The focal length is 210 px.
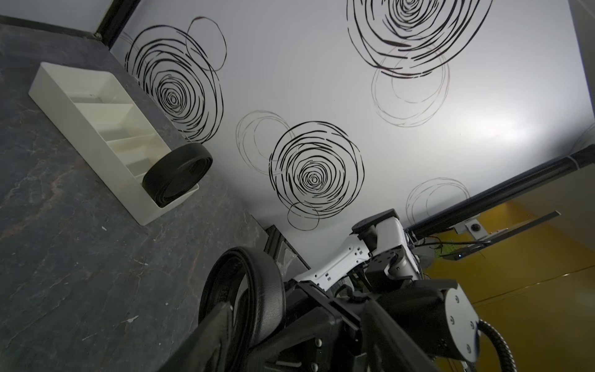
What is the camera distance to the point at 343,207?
734 mm

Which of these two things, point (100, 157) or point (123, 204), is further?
point (123, 204)

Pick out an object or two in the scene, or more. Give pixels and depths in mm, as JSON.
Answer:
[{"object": "storage roll", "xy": [166, 174], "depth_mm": 361}]

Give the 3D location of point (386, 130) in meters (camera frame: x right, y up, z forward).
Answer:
(0.267, 0.158, 0.612)

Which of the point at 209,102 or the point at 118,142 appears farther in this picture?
the point at 209,102

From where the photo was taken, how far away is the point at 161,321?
36.2cm

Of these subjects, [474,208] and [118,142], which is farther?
[474,208]

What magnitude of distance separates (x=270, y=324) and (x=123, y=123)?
1.757ft

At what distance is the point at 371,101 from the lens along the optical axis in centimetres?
58.4

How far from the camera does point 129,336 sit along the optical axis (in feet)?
1.04

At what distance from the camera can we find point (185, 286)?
42.3 cm

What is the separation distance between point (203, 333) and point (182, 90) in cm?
72.7

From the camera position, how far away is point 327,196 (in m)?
0.72

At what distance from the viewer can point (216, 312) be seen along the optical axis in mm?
81

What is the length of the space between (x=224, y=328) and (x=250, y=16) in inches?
26.04

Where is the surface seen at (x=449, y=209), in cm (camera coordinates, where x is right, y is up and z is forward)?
(51.0, -6.5, 69.0)

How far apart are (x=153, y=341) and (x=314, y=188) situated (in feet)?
1.75

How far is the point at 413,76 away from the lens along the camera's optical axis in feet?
1.80
